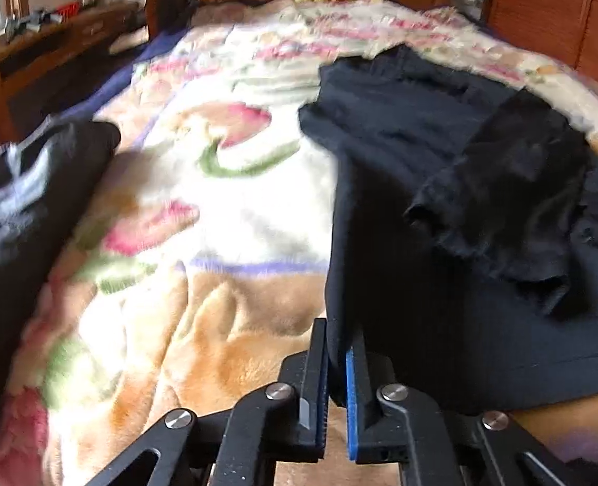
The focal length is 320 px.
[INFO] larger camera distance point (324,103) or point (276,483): point (324,103)
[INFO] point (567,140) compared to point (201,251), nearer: point (201,251)
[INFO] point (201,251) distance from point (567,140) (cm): 42
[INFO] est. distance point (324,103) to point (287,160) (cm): 11
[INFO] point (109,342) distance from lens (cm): 15
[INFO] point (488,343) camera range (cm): 15
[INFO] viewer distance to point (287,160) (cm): 30
